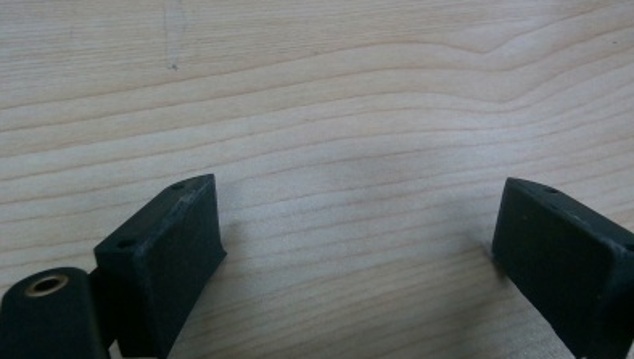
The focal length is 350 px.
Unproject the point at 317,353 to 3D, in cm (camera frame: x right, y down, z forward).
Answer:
(0.0, 4.5, 8.9)

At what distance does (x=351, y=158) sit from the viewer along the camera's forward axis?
11.5cm

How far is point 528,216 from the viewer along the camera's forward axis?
76 millimetres

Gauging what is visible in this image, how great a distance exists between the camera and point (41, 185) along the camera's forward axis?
112 mm

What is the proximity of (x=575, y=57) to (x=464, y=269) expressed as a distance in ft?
0.336

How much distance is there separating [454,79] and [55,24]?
0.161m

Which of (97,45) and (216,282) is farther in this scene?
(97,45)

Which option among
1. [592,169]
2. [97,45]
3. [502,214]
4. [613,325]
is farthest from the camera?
[97,45]

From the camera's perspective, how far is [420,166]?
114 mm

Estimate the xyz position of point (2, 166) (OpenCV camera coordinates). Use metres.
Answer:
(-0.102, -0.004, 0.115)

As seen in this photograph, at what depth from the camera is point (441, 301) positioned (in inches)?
3.71

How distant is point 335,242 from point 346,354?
0.030 m

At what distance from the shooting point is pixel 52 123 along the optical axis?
123 mm

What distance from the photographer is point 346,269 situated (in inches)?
3.89

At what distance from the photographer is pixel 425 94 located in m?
0.128

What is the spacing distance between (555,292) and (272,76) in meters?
0.110

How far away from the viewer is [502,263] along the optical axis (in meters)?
0.095

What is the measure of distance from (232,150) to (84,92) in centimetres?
6.2

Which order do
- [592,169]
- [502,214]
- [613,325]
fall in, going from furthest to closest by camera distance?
[592,169] → [502,214] → [613,325]

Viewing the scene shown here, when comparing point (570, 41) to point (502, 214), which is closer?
point (502, 214)

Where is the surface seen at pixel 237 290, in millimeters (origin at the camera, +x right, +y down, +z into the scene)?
(-22, 31, 97)

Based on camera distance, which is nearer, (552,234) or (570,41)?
(552,234)

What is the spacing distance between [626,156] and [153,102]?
6.47 inches
